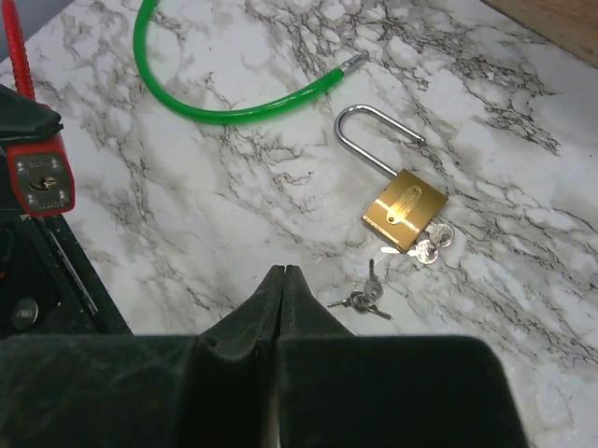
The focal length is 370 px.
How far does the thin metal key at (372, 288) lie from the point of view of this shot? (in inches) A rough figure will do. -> 12in
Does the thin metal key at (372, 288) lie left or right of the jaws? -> Right
